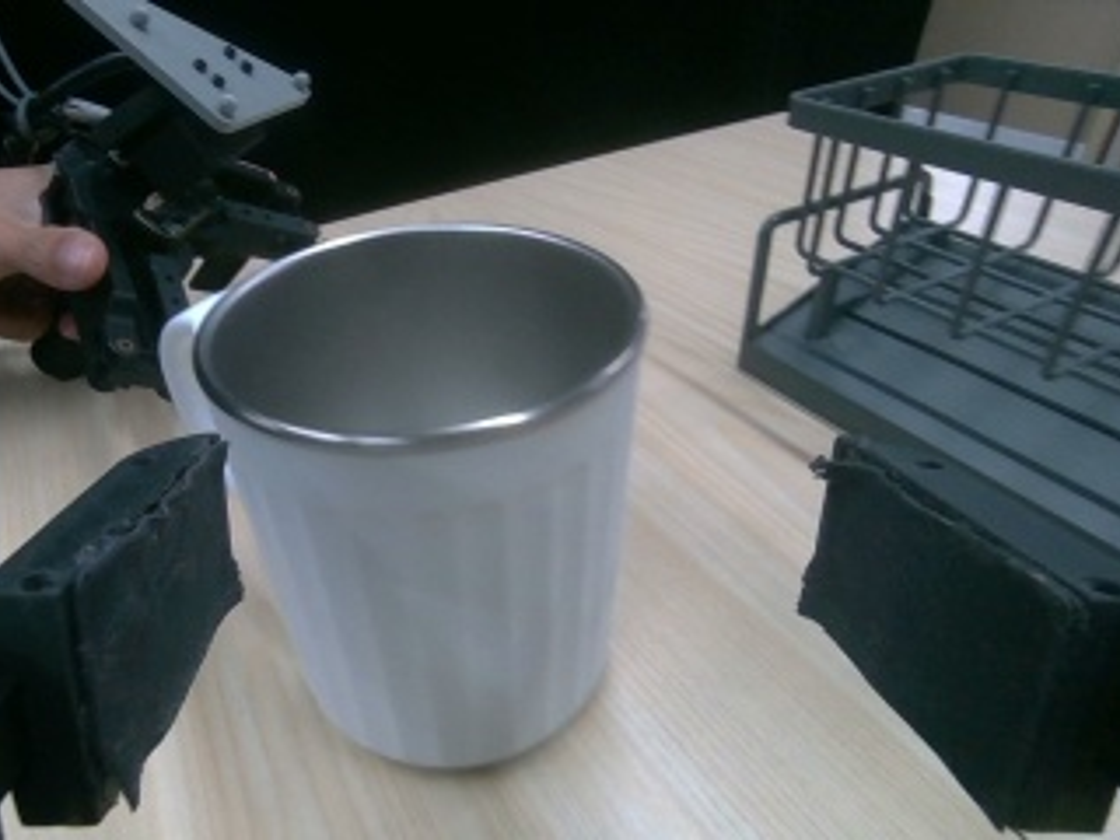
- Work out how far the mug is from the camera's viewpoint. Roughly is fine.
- Roughly 127mm.
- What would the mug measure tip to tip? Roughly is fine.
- I make the mug about 127mm.
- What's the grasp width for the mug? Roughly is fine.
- It's about 80mm across.
